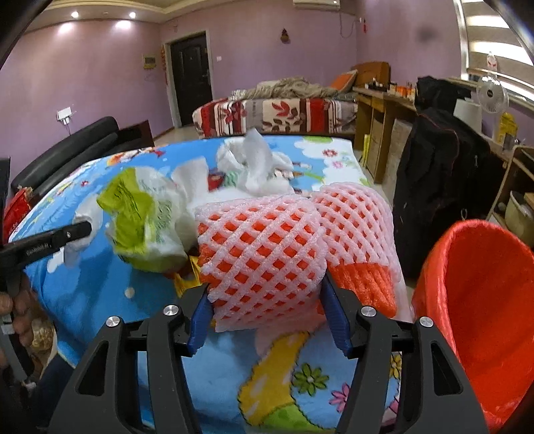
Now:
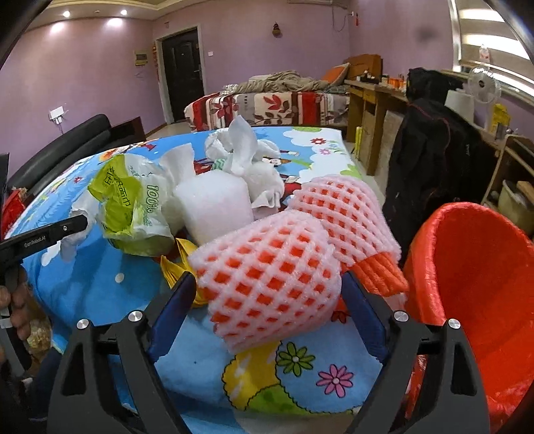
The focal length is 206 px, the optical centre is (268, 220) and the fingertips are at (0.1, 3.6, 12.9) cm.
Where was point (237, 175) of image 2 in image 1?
[252, 192]
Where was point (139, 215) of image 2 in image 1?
[151, 232]
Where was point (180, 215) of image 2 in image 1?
[194, 233]
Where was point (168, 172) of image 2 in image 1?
[181, 187]
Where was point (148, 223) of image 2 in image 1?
[161, 240]
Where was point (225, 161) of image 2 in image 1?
[239, 175]
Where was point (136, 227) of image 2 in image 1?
[149, 245]
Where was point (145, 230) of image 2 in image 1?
[158, 249]
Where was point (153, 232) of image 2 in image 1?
[166, 251]
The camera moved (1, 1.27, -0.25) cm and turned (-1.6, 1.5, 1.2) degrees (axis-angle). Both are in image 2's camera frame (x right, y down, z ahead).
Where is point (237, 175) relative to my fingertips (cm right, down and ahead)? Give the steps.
In image 1: (252, 192)
Lens distortion: too large to triangulate
Depth ≈ 22.2 cm
Right of the camera ≈ -3.5 cm
Down from the camera ≈ -5.0 cm
From the fingertips = (right, down, depth) − fingertips = (-3.5, -5.0, 22.2) − (0.1, 3.6, 12.9) = (-3.6, -8.6, 9.3) cm
If I closed now, would that point be between the fingertips? no
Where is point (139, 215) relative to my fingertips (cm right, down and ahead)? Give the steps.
In image 1: (151, 232)
Lens distortion: too large to triangulate
Depth ≈ 15.5 cm
Right of the camera ≈ -11.4 cm
Down from the camera ≈ -0.5 cm
From the fingertips = (right, down, depth) − fingertips = (-11.4, -0.5, 15.5) − (0.1, 3.6, 12.9) = (-11.5, -4.1, 2.6) cm
If I closed now, would that point be between the fingertips? no
